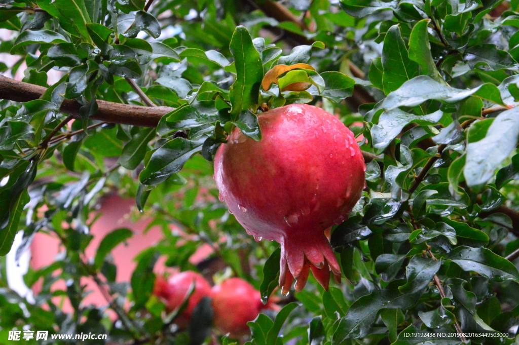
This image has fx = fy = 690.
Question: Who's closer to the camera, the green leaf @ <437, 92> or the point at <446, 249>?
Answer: the green leaf @ <437, 92>

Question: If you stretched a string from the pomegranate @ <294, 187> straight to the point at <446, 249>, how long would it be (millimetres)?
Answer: 117 millimetres

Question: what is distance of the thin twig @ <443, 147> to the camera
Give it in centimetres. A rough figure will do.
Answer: 42 centimetres

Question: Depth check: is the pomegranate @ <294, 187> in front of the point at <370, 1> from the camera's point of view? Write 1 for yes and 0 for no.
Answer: 1

